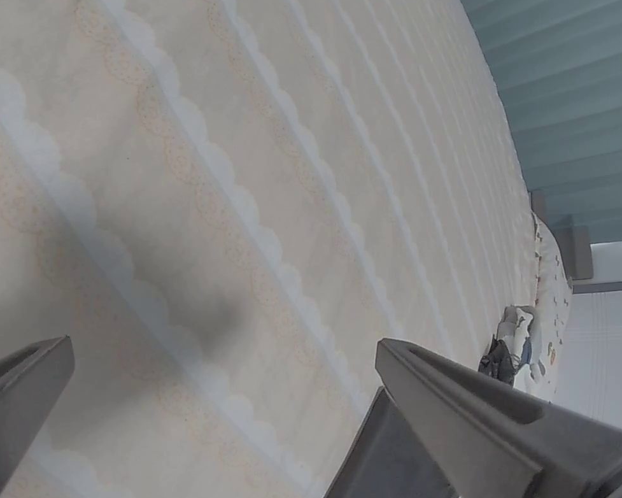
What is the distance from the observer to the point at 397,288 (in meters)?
0.32

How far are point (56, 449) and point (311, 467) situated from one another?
0.590 ft

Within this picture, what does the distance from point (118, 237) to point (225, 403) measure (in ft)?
0.35

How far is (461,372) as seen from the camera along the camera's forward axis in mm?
78

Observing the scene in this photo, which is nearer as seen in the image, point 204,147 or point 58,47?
point 58,47

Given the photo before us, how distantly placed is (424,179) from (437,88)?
19.6 centimetres

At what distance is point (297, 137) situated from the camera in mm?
219

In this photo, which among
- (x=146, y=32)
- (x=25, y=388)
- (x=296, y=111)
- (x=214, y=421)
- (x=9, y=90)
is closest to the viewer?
(x=25, y=388)

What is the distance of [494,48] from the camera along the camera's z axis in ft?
3.97

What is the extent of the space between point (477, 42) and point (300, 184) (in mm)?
1100

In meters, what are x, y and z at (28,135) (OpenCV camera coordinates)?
(-0.111, -0.042, 0.095)

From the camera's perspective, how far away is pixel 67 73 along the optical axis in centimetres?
10.5

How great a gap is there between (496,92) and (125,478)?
1310 millimetres

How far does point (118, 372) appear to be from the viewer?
0.13 meters

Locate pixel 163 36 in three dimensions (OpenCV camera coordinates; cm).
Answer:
(-7.4, -11.3, 14.1)

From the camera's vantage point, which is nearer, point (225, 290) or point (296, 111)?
point (225, 290)

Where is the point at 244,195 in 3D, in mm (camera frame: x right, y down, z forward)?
(-37, -30, 183)

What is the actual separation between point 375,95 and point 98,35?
264mm

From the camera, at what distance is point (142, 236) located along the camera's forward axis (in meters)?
0.14

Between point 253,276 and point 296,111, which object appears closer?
point 253,276

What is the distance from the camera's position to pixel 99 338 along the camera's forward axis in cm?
12.1

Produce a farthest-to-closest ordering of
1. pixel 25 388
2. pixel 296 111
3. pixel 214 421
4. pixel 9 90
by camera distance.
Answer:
1. pixel 296 111
2. pixel 214 421
3. pixel 9 90
4. pixel 25 388

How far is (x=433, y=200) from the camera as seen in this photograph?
1.330 ft
